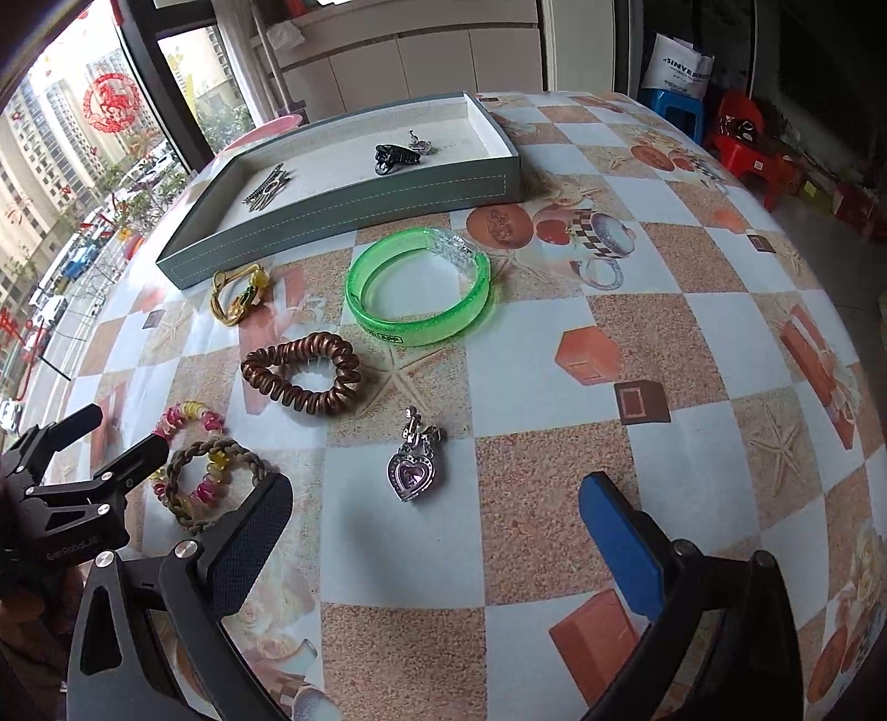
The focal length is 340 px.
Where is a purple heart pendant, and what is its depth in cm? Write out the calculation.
Location: (412, 472)
Endpoints: (397, 450), (436, 462)
Span in pixels = √((436 − 397)² + (462 − 450)²) = 41 px
Actual span ≈ 1.6 cm
Depth = focal length × actual span ÷ span in pixels = 340 × 1.6 ÷ 41 = 13.3 cm
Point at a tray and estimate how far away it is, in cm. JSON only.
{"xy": [344, 214], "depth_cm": 19.9}
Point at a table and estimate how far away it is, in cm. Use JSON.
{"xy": [693, 311], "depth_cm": 14.3}
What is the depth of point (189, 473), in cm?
14.3
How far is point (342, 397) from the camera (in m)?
0.147
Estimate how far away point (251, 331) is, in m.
0.183
